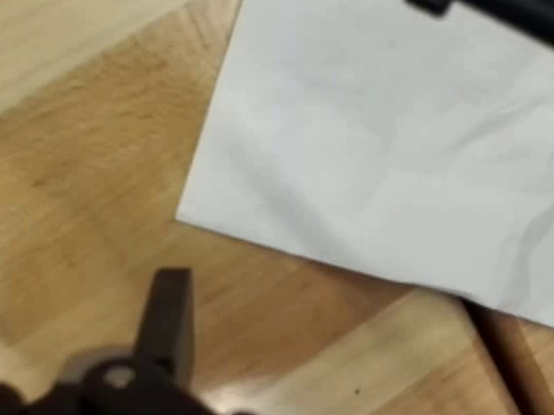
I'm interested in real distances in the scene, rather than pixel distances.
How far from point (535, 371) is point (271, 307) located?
0.314 ft

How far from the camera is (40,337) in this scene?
0.21 metres

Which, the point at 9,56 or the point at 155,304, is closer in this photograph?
the point at 155,304

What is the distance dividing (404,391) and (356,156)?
3.03 inches

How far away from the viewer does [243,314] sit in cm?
22.4

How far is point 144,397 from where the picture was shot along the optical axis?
108 mm

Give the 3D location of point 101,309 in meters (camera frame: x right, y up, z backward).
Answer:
(-0.049, -0.028, -0.212)

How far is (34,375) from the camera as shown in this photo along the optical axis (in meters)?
0.21

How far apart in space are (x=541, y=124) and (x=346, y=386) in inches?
3.99

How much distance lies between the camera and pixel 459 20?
8.95 inches

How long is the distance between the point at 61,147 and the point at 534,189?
0.14 m

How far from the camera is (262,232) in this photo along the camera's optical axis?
22.1 cm

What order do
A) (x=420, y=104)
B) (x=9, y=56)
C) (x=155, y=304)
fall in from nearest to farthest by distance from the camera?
(x=155, y=304) < (x=9, y=56) < (x=420, y=104)

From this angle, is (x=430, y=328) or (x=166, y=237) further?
(x=430, y=328)

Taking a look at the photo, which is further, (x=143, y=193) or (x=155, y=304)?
(x=143, y=193)

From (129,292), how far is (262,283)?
39 millimetres

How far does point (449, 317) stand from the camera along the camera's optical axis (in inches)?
9.56

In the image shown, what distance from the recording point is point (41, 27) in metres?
0.20

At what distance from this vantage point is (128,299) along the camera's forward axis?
21.4 cm

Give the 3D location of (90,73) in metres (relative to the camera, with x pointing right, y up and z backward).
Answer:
(-0.049, 0.035, -0.202)

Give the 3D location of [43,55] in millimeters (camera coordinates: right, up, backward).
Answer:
(-60, 39, -199)

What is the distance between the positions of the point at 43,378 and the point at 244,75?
0.10m

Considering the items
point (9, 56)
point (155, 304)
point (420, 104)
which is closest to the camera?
point (155, 304)
